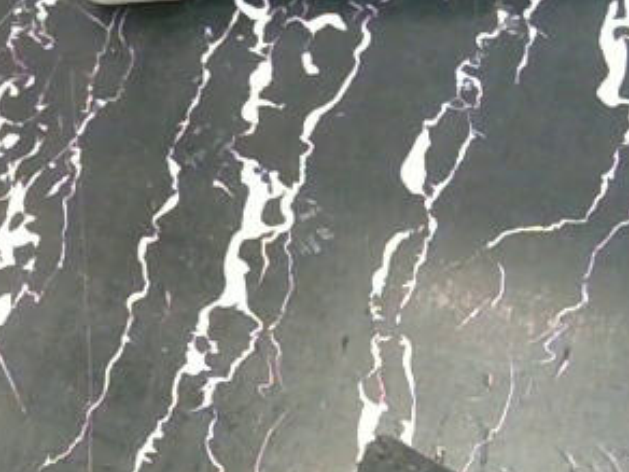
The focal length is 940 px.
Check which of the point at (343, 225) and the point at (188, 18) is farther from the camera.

the point at (188, 18)

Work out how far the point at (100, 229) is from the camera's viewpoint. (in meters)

~0.368 metres

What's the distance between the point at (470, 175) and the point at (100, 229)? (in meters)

~0.140 metres

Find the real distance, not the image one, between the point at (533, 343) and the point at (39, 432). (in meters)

~0.173 metres

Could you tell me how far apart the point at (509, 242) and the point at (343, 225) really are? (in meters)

~0.057 metres

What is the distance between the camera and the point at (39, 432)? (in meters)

~0.330 metres

